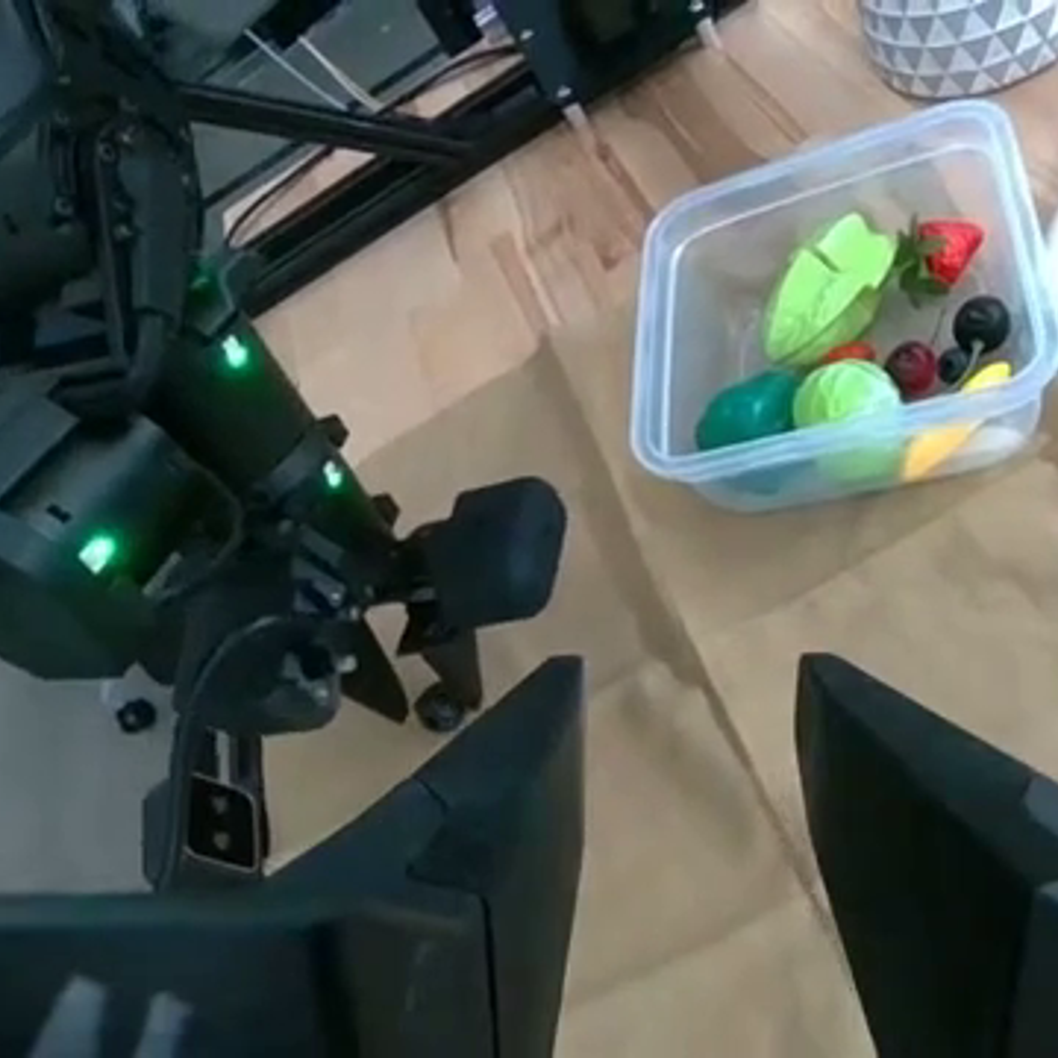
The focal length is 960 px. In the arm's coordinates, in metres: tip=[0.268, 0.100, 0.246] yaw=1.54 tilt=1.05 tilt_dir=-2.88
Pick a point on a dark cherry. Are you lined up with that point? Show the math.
Dark cherry: at (983, 321)
Where the gripper would land if it went straight down: (1016, 1023)
Gap right in the picture ~ 0.052 m, after correcting for the viewing angle (in raw pixels, the point is left of the landing spot)
Gap up in the picture ~ 0.267 m
Picture right, in the arm's axes = (cos(yaw), sin(yaw)) = (cos(1.54), sin(1.54)) = (0.031, 1.000)
Picture up, in the arm's axes = (-sin(yaw), cos(yaw)) = (-1.000, 0.031)
Move = gap right * picture right + gap up * picture up = 0.052 * (0.031, 1.000) + 0.267 * (-1.000, 0.031) = (-0.265, 0.060) m
Target = tip + move = (0.268, 0.100) + (-0.265, 0.060) = (0.003, 0.160) m
Distance to move = sqrt((-0.265)**2 + 0.060**2) = 0.272 m
Lined up (within 0.02 m)? 0.272 >= 0.02, so no
